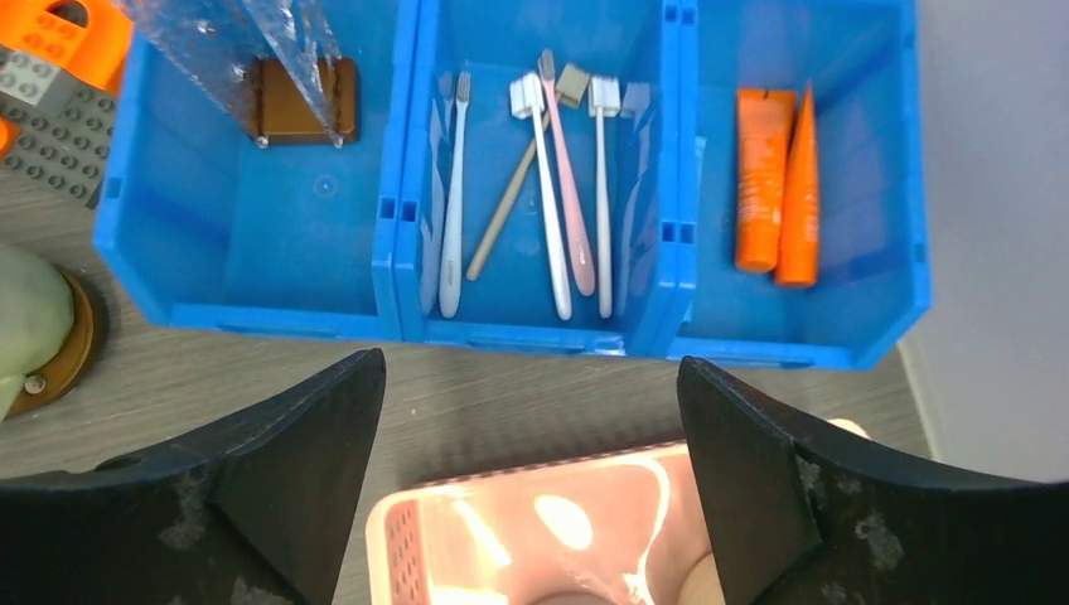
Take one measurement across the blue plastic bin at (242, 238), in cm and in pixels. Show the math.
Actual size ≈ 14.9 cm
Edge pixels: (112, 157), (399, 171)
Apparent size = sqrt((399 - 112)^2 + (171 - 157)^2) = 287 px
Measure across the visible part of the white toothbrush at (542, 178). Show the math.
Actual size ≈ 17.9 cm
Edge pixels: (523, 78), (570, 317)
Apparent size = sqrt((570 - 523)^2 + (317 - 78)^2) = 244 px
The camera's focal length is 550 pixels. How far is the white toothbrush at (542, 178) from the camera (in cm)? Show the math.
Distance = focal length * actual size / apparent size = 550 * 17.9 / 244 = 40.3 cm
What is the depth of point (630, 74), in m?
0.392
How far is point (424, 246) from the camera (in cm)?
31.3
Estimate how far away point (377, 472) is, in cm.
37.6
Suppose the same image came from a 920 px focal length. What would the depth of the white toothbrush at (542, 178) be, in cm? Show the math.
Distance = focal length * actual size / apparent size = 920 * 17.9 / 244 = 67.5 cm
